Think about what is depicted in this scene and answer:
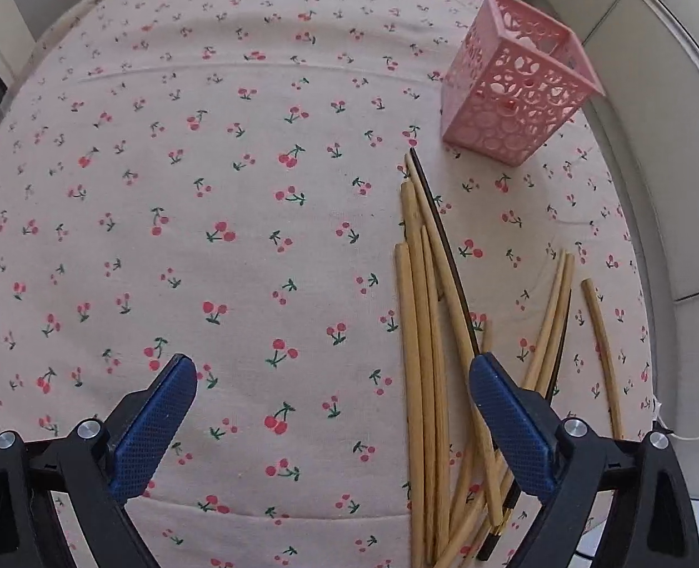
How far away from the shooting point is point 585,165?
0.254 metres

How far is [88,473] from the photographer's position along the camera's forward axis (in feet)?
0.155

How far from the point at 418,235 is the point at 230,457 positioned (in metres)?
0.165

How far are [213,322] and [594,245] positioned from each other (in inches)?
11.34

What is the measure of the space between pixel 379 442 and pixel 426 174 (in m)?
0.169

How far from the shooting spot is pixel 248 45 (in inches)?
8.75

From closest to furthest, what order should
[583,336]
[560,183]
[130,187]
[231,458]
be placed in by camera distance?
[231,458] → [130,187] → [583,336] → [560,183]

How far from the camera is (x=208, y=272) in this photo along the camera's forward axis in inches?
7.03

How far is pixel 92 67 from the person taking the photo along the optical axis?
197mm

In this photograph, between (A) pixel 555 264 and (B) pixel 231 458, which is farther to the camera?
(A) pixel 555 264

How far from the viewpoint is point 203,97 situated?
204 mm

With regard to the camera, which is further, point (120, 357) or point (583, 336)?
point (583, 336)

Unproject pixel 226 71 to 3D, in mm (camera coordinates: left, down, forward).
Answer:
(93, -161, 213)

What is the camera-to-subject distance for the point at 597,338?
8.32 inches

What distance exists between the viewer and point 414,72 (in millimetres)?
241

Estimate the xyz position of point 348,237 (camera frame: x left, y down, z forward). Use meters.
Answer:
(0.000, -0.027, 0.197)

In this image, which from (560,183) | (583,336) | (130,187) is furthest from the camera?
(560,183)

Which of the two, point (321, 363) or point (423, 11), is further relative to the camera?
point (423, 11)

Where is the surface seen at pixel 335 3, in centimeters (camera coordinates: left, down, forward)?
(1.0, -26.2, 24.2)

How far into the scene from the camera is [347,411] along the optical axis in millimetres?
175

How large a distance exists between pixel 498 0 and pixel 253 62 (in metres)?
0.189

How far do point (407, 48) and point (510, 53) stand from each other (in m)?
0.138

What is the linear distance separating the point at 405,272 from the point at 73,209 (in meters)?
0.221
